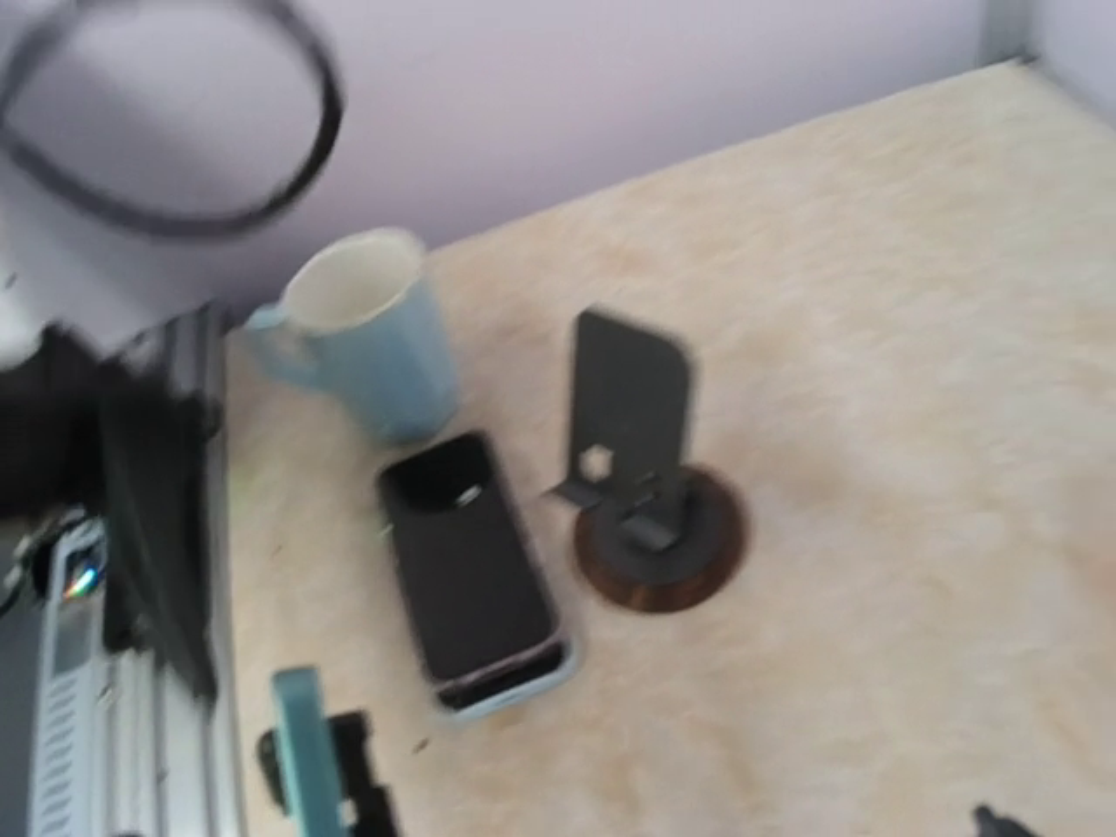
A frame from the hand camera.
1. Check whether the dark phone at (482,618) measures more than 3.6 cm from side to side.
yes
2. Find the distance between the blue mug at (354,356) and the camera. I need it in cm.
approx. 47.8 cm
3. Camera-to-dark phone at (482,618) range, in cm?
approx. 43.5 cm
